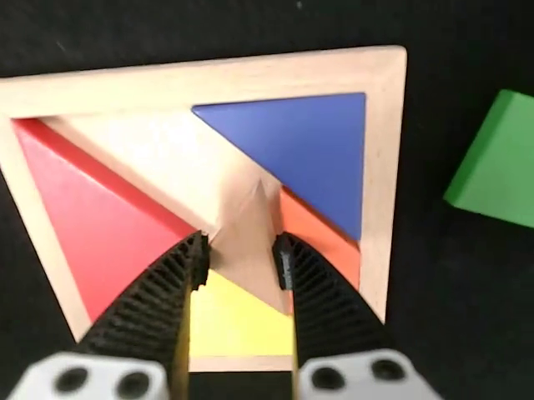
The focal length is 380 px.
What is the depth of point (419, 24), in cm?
10.2
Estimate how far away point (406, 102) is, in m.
0.113
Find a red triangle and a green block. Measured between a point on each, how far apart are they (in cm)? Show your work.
Red triangle: at (92, 225), depth ≈ 13.0 cm
Green block: at (492, 167), depth ≈ 11.1 cm
Gap in the image plane ≈ 12.9 cm
Depth gap = 13.0 − 11.1 = 1.9 cm
Total distance = √(gap in the image plane² + depth gap²) = √(12.9² + 1.9²) = 13.0 cm
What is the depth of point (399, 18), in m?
0.101
